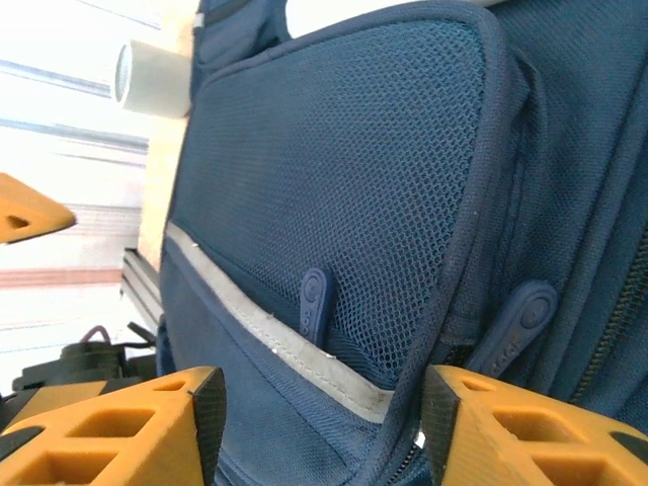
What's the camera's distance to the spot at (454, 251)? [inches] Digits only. 3.8
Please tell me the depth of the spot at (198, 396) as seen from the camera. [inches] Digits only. 3.0
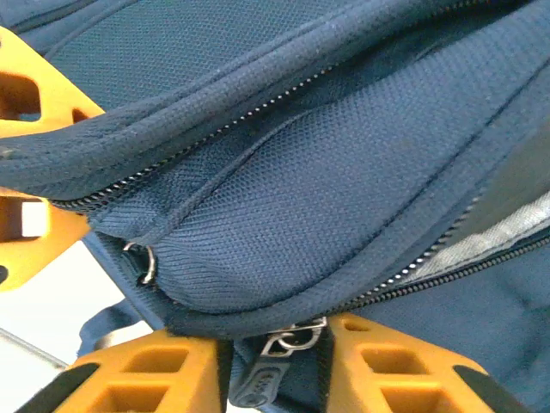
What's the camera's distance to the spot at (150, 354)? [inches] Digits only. 2.8
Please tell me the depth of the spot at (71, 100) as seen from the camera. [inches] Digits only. 2.7
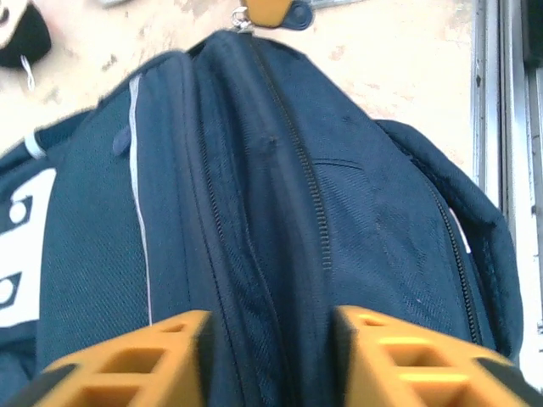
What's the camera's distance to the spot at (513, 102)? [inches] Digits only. 10.5
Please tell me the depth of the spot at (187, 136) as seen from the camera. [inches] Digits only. 4.9
